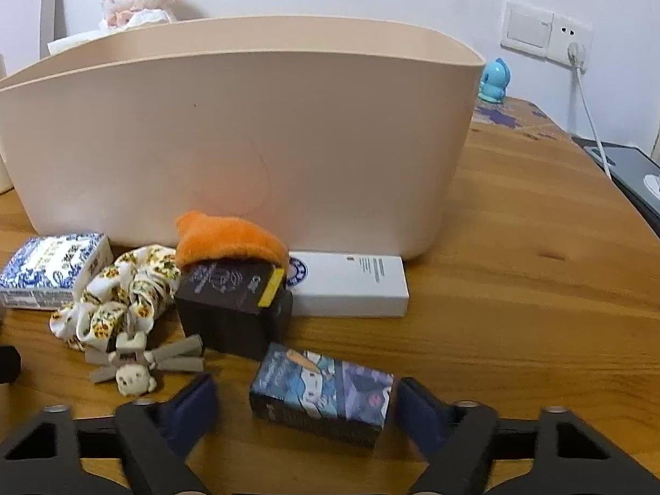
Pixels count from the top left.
1. If a laser dot intended for the blue figurine at pixel <495, 77> fell on the blue-and-white tissue pack at pixel <51, 270>, would the dot be off to the left or right of where it should be?
Left.
2. Suppose the image is rotated 180 degrees. Which of the blue-and-white tissue pack at pixel <51, 270> or the blue figurine at pixel <495, 77> would end up nearer the top edge?
The blue-and-white tissue pack.
3. If the image were mistakenly rotated 180 degrees, which side of centre would the blue-and-white tissue pack at pixel <51, 270> land on, right or left?
Right.
4. When a scanner sweeps this picture from top to bottom, does it reach the blue-and-white tissue pack at pixel <51, 270> later than the blue figurine at pixel <495, 77>?
Yes.
